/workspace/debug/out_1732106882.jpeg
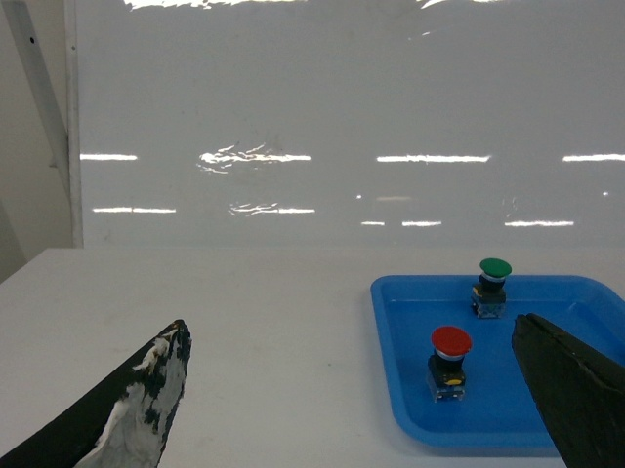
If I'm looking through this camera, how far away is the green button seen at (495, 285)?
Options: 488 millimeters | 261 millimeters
488 millimeters
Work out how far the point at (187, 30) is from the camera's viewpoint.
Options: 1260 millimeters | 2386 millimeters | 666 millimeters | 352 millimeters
666 millimeters
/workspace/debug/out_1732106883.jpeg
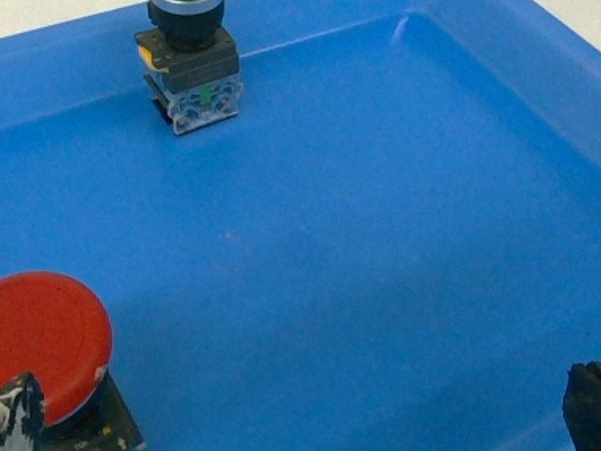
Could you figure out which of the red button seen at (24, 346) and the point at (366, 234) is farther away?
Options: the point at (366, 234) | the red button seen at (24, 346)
the point at (366, 234)
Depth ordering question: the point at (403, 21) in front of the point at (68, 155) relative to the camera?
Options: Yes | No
No
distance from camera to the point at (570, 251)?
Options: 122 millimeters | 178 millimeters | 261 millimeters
261 millimeters
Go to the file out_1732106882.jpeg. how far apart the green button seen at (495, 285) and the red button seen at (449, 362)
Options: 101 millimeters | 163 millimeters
163 millimeters
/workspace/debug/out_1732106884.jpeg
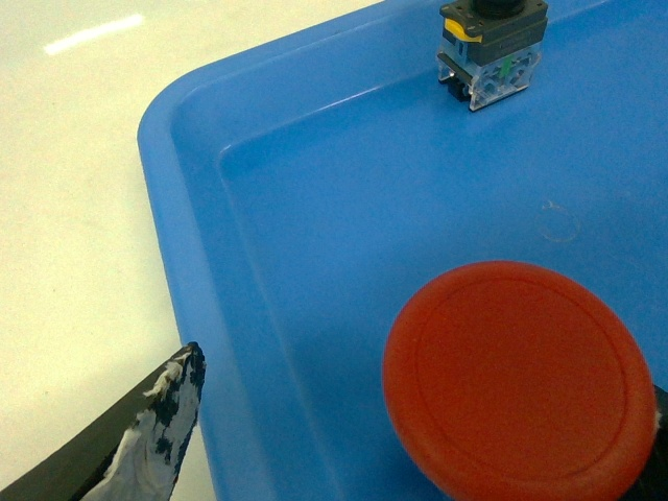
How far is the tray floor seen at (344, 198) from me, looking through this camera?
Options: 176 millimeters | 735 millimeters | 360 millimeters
176 millimeters
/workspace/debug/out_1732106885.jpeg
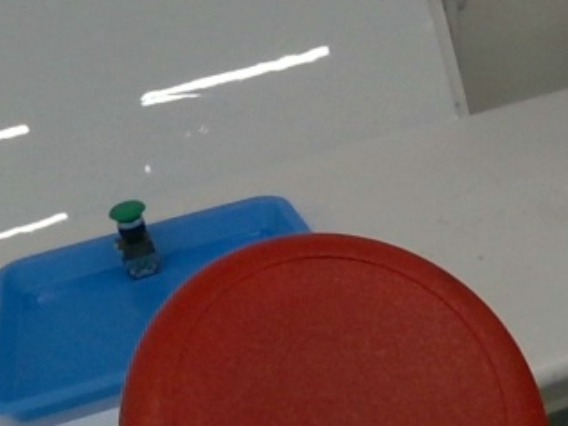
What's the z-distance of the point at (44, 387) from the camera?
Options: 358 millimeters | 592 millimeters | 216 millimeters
592 millimeters
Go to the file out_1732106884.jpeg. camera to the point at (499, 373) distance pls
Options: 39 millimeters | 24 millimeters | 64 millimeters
64 millimeters
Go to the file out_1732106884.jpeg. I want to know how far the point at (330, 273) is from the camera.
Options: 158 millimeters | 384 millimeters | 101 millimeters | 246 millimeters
158 millimeters
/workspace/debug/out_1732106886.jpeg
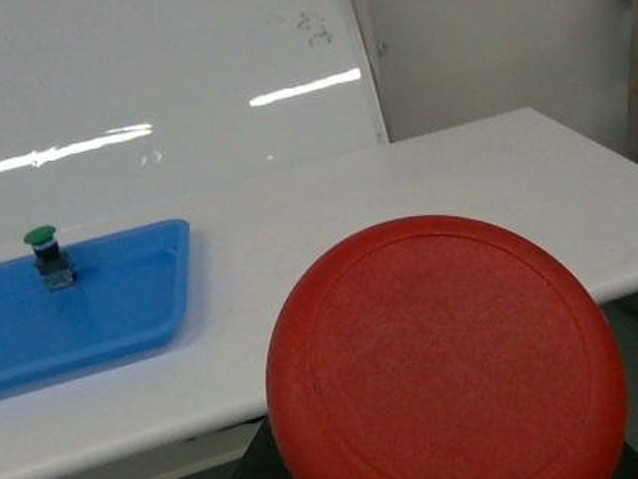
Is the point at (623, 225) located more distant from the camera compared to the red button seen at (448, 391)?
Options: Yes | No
Yes
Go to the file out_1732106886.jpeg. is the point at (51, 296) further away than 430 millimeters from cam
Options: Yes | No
Yes
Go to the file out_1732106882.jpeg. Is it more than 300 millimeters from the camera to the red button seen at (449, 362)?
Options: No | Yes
Yes
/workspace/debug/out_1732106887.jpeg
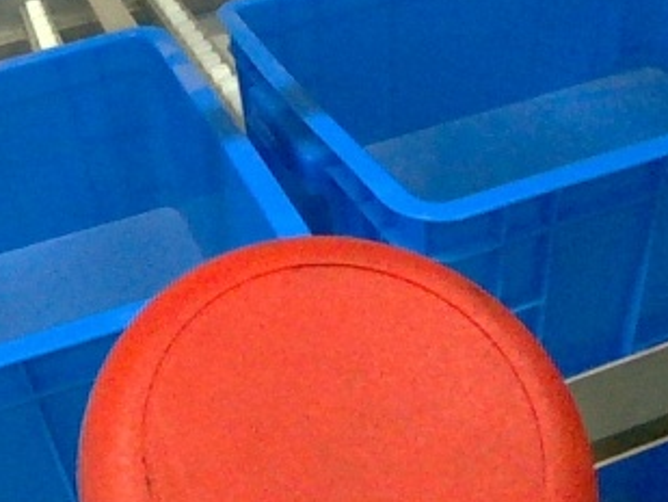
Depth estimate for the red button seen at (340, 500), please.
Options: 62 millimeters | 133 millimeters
62 millimeters
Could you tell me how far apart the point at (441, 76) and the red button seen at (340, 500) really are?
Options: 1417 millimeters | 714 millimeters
714 millimeters
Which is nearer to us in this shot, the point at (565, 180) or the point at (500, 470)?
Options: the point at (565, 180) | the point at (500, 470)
the point at (500, 470)
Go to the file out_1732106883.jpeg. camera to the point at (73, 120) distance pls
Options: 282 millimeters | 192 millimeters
282 millimeters
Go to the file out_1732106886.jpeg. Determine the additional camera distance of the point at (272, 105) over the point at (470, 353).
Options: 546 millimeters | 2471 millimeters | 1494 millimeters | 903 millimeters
903 millimeters
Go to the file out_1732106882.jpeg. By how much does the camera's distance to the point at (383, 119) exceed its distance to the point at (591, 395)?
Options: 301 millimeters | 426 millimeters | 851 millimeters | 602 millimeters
602 millimeters
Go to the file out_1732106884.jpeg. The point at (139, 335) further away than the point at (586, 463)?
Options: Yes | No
Yes
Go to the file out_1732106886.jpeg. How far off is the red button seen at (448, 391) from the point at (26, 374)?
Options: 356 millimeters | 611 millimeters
611 millimeters
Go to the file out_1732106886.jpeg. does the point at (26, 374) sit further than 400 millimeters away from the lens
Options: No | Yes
Yes
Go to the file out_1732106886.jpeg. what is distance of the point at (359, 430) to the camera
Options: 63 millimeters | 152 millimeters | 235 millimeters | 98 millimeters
63 millimeters
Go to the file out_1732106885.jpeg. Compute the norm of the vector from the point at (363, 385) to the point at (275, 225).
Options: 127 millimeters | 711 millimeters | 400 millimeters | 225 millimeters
711 millimeters
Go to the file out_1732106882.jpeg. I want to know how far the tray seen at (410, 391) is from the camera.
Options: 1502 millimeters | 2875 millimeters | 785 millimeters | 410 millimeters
410 millimeters
